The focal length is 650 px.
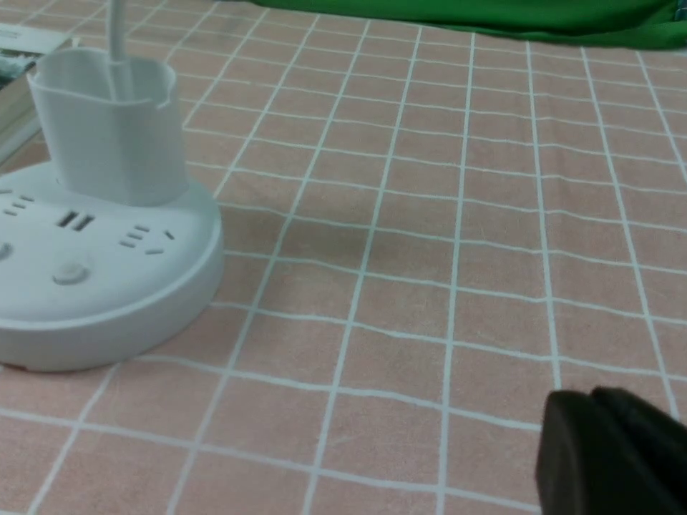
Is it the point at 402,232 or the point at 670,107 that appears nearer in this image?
the point at 402,232

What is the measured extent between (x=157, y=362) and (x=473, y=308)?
15.5 centimetres

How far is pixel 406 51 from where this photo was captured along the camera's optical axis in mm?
577

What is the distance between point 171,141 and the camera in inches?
12.59

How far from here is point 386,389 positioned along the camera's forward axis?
28.6cm

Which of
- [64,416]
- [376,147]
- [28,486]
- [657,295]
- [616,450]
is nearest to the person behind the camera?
[616,450]

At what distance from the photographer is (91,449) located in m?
0.256

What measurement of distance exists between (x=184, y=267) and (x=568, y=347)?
7.32 inches

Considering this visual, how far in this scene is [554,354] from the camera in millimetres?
308

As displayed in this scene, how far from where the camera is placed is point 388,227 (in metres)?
0.380

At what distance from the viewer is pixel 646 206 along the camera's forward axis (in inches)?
16.08

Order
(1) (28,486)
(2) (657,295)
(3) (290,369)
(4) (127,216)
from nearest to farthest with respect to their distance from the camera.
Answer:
(1) (28,486), (3) (290,369), (4) (127,216), (2) (657,295)

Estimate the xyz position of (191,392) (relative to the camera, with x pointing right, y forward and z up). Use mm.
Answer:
(-65, 279, -58)

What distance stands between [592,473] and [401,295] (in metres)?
0.253

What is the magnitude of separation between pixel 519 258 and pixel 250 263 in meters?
0.149

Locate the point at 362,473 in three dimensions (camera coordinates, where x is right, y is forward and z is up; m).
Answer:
(0.007, 0.253, -0.085)

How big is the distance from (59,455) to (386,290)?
0.168 metres

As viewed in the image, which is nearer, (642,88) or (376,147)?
(376,147)

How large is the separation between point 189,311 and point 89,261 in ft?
0.161

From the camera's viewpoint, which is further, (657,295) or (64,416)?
(657,295)

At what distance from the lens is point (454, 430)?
0.889 ft

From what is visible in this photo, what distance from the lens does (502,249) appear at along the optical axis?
0.368 m

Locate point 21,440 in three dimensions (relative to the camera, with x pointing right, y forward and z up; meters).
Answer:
(-0.127, 0.257, -0.072)
